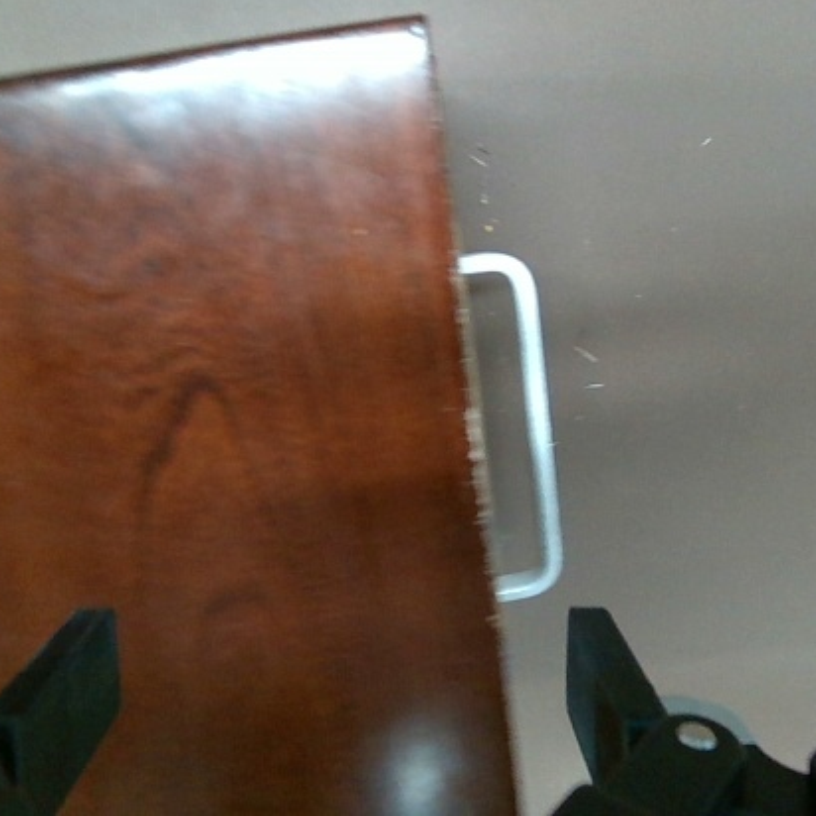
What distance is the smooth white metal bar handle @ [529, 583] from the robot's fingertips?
0.399m
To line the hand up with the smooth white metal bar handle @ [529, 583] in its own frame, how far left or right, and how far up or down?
0.108m to the right, then 0.133m down
